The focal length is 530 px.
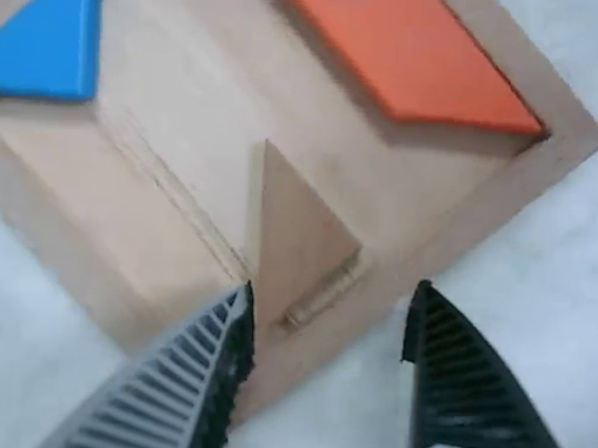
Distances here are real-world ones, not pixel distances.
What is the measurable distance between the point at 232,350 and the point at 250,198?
4.1cm

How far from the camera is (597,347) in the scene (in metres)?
0.14

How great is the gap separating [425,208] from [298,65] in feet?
0.16

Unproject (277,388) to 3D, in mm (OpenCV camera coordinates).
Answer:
(-5, 41, 133)

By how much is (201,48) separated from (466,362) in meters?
0.09

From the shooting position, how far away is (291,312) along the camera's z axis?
13.5 cm

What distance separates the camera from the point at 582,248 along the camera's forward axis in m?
0.14

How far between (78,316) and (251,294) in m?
0.05

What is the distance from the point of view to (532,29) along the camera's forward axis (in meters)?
0.13

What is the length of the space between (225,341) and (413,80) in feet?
0.23

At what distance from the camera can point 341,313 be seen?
0.13 m

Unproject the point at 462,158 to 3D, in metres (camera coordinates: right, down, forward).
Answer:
(0.040, -0.016, 0.132)

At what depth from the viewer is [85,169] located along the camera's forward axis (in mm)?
132

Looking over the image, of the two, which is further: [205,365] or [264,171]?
[264,171]

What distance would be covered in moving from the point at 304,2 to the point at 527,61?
53 mm

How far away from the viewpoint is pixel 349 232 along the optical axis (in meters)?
0.13

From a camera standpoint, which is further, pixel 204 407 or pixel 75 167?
pixel 75 167

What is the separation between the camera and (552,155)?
126 mm

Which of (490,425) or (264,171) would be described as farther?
(264,171)

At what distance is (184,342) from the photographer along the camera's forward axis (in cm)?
10.2

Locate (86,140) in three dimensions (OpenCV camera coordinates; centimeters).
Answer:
(-5.3, -2.1, 13.1)
